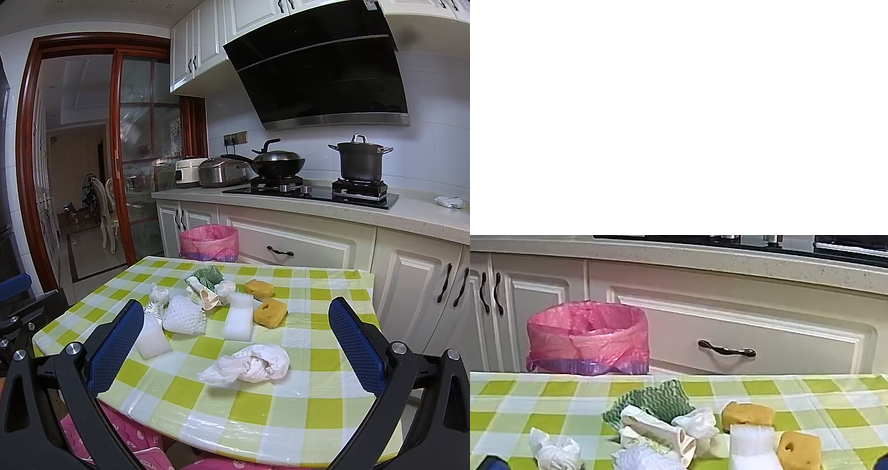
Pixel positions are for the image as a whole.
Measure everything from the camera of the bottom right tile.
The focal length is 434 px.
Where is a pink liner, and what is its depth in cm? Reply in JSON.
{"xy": [587, 340], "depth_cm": 73.8}
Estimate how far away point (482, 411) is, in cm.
60.8
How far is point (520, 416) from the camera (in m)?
0.602
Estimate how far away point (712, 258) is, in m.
0.845
